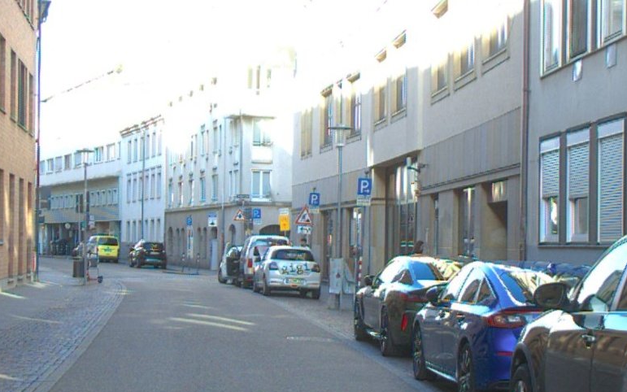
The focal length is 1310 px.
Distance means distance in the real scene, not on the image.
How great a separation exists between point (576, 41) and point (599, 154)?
227 cm

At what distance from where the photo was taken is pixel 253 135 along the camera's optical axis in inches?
2736

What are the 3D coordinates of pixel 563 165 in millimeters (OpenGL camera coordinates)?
(3965, 462, -21167)

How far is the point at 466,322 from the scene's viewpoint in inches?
519

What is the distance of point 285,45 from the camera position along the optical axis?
230ft

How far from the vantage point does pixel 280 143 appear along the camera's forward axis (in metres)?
69.8

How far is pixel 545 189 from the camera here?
2224 centimetres

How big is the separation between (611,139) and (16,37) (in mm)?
27323

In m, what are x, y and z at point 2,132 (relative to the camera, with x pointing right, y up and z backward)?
(-9.16, 1.76, -38.19)

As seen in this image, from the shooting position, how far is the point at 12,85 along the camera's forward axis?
42.4 meters

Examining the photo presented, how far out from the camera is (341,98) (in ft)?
159

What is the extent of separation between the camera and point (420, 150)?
1373 inches

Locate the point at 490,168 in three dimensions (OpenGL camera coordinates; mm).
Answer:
(3537, 508, -26547)

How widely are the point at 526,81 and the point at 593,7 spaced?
3643mm

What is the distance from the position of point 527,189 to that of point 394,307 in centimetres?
565

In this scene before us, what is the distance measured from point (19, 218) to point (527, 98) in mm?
24363

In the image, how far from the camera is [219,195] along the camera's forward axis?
243 feet
